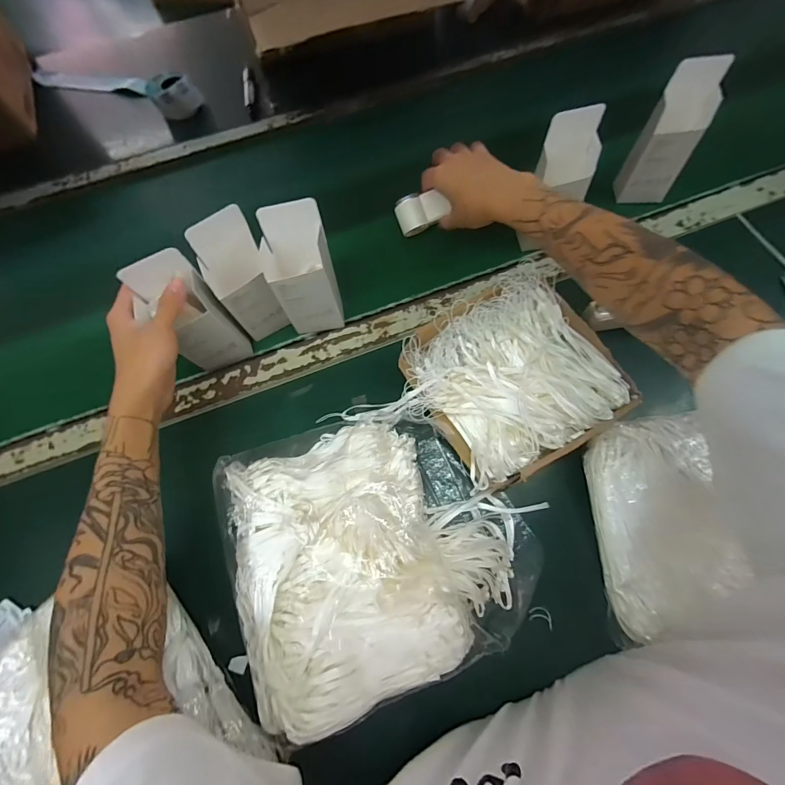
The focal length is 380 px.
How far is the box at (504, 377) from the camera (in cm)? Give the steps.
Opposite edges: (439, 430), (585, 323)
Physical size: about 20.4 cm
Size in the image = sqrt((585 - 439)^2 + (430 - 323)^2) = 181 px
Distance from the camera = focal length * physical size / size in the image = 380 * 20.4 / 181 = 42.8 cm
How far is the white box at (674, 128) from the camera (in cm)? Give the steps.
Opposite edges: (714, 55), (632, 204)
Physical size: about 21.5 cm
Size in the image = sqrt((714 - 632)^2 + (204 - 55)^2) = 170 px
Distance from the camera = focal length * physical size / size in the image = 380 * 21.5 / 170 = 48.1 cm
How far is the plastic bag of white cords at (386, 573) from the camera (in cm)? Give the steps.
Opposite edges: (235, 605), (537, 541)
Physical size: about 29.8 cm
Size in the image = sqrt((537 - 235)^2 + (605 - 541)^2) = 309 px
Distance from the camera = focal length * physical size / size in the image = 380 * 29.8 / 309 = 36.6 cm
